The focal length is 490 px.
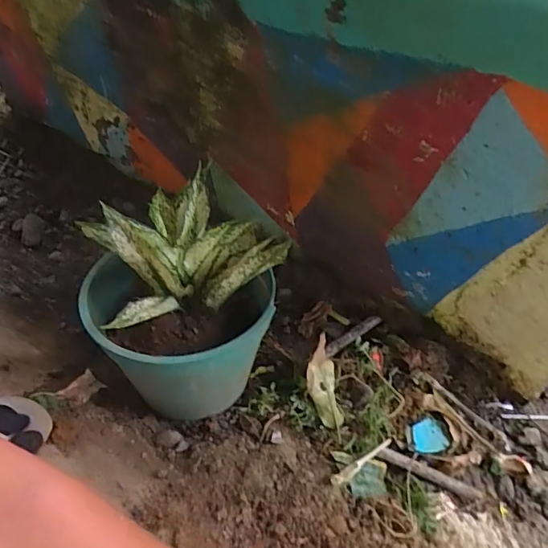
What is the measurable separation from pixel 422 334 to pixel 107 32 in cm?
70.9

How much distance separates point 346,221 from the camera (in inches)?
29.20

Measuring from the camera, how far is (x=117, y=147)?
96.9 centimetres

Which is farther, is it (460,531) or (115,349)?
(460,531)

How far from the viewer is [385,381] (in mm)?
712

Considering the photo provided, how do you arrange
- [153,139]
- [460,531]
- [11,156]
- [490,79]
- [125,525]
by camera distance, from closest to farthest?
[125,525]
[490,79]
[460,531]
[153,139]
[11,156]

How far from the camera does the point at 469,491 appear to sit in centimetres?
63.3

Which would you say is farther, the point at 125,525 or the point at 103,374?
the point at 103,374

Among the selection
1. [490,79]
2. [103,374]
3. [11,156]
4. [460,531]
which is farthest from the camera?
[11,156]

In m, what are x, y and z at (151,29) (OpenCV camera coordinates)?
(-0.185, -0.370, 0.744)

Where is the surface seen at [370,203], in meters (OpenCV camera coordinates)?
(0.136, -0.100, 0.700)

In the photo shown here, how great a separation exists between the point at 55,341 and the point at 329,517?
1.538ft

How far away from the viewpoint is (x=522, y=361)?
68.8 centimetres

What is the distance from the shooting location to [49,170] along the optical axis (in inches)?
41.98

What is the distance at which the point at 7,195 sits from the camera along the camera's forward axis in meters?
1.00

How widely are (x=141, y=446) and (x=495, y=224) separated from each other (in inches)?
20.43

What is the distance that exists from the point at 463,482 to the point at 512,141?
0.42m

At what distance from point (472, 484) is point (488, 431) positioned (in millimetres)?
96

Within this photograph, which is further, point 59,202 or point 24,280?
point 59,202

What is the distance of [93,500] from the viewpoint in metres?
0.31

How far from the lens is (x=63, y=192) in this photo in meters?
0.99

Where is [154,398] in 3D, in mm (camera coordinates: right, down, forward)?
(-151, 157, 624)

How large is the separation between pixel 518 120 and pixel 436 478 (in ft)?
1.46
